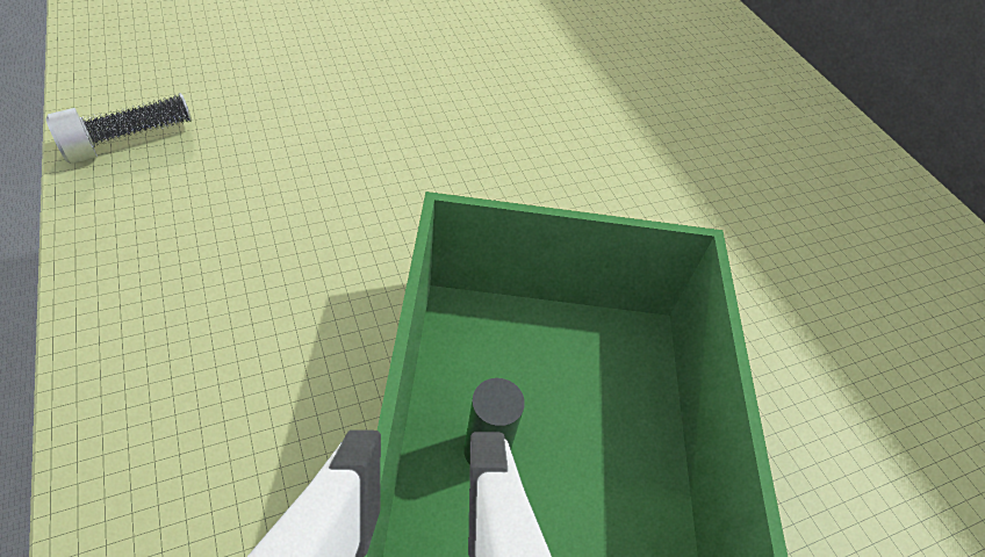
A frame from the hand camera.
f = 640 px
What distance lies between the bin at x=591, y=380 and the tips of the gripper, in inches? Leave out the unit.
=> 8
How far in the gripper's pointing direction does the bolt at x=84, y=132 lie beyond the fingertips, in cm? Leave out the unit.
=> 26
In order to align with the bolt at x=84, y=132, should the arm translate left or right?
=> left
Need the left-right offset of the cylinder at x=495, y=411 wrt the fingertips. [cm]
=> right 2
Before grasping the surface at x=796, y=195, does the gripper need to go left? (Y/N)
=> N
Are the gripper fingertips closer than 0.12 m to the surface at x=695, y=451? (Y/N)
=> N
